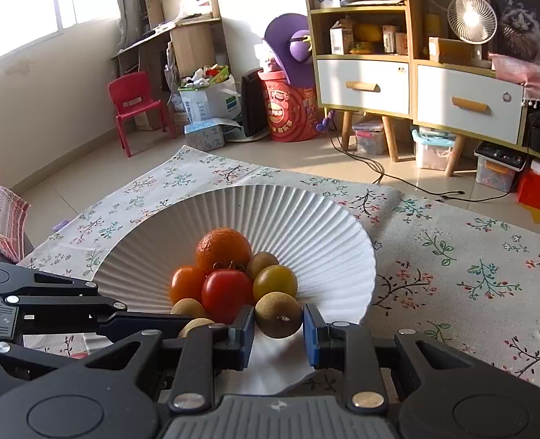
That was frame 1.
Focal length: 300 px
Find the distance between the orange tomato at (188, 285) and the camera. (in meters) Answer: 0.159
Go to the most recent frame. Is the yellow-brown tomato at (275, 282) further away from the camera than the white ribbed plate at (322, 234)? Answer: nope
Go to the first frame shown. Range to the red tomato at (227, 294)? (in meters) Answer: 0.146
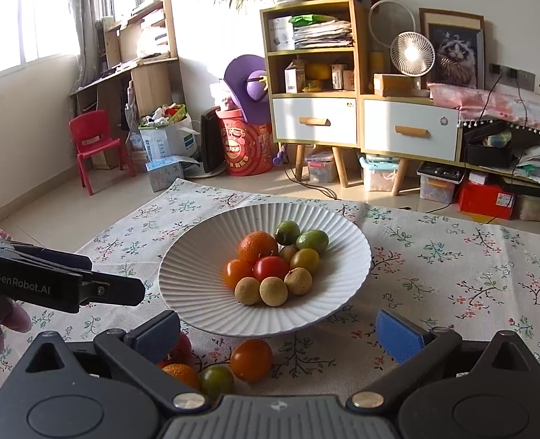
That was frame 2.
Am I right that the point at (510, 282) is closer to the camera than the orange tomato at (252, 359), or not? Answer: nope
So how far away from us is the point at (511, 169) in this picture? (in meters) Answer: 0.651
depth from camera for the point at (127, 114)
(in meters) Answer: 1.261
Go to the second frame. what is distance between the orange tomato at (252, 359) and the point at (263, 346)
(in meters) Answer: 0.012
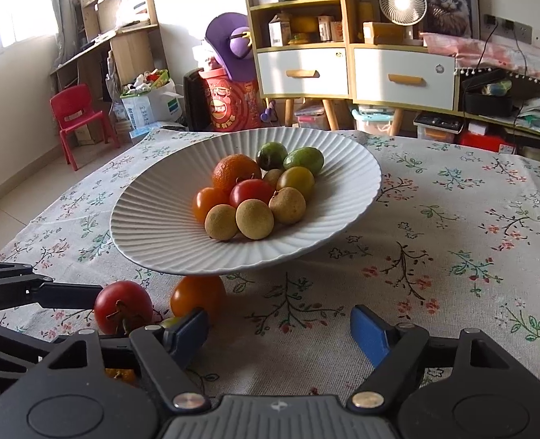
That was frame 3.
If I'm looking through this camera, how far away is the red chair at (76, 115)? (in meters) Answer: 1.285
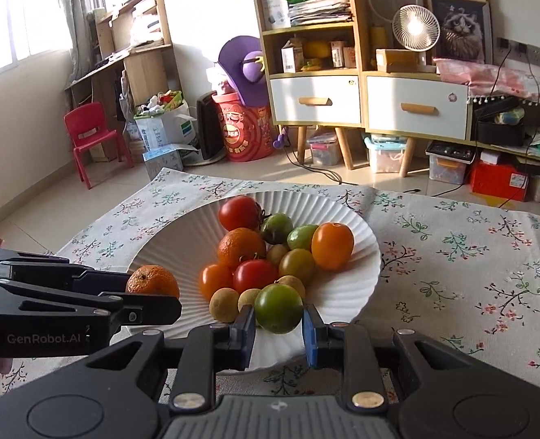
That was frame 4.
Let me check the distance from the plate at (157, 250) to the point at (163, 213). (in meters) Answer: 0.116
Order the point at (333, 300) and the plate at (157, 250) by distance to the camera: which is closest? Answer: point at (333, 300)
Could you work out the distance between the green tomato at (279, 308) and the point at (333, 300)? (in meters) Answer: 0.053
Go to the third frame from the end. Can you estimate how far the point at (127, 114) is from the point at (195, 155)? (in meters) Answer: 0.415
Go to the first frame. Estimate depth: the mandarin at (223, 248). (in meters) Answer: 0.166
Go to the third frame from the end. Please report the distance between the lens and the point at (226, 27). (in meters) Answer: 1.090
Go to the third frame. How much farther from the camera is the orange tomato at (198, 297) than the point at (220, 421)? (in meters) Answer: 0.078
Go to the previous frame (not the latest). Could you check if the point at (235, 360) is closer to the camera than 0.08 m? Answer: nope
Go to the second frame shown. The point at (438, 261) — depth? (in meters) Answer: 0.237
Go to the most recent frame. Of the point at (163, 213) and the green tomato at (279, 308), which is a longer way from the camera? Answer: point at (163, 213)
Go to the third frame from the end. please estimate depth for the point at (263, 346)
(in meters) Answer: 0.170
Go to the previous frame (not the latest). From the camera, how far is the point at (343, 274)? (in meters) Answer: 0.145
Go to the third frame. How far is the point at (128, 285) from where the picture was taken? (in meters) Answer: 0.126
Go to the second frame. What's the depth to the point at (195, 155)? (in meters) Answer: 1.272
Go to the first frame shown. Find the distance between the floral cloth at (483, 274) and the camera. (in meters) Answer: 0.152
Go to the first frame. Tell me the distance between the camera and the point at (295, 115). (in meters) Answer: 1.015
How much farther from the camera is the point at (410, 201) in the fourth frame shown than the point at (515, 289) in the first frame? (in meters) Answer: 0.122
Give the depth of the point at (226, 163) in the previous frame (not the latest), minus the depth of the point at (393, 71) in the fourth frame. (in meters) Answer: -0.512
